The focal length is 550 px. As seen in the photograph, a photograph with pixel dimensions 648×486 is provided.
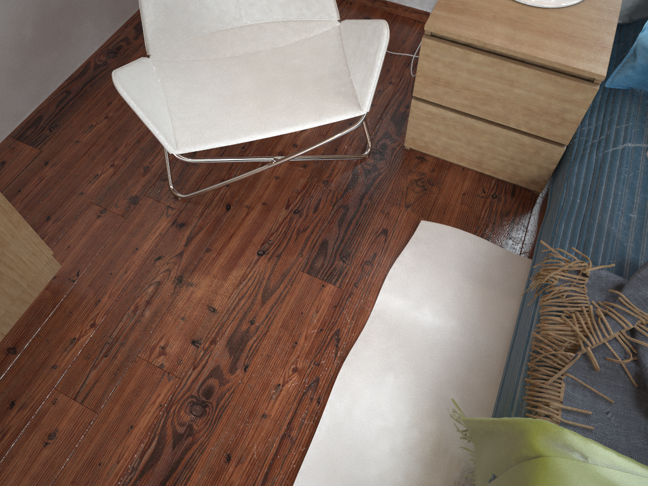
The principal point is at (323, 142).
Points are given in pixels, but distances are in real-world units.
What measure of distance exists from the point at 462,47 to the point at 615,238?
0.56m

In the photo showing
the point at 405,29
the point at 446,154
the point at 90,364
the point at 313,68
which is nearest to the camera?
the point at 90,364

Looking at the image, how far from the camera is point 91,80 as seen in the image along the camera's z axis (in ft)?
6.47

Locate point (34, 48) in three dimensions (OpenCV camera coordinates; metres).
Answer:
(-0.95, -0.31, 1.80)

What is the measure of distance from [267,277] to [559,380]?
76 cm

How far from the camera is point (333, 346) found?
1.39 meters

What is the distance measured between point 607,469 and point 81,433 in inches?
43.2

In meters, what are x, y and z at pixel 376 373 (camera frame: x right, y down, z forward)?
(0.13, 0.55, 1.32)

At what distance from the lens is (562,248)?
130cm

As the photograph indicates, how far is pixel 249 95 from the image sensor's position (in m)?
1.51

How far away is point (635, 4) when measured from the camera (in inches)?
67.1

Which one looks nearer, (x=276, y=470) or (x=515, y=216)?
(x=276, y=470)

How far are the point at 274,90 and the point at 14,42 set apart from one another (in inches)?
34.2

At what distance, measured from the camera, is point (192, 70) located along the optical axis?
5.21 ft

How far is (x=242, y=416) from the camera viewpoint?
1291 millimetres

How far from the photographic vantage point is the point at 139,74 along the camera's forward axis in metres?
1.43

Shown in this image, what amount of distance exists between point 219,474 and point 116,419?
10.9 inches

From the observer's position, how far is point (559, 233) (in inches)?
52.4

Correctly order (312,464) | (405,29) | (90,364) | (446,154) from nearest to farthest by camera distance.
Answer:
(312,464) → (90,364) → (446,154) → (405,29)

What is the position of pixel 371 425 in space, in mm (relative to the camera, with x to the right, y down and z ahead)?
(108, 646, 1262)

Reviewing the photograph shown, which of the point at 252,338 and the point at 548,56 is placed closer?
the point at 548,56

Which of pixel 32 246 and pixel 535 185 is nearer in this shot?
pixel 32 246

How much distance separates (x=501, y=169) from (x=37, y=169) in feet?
4.68
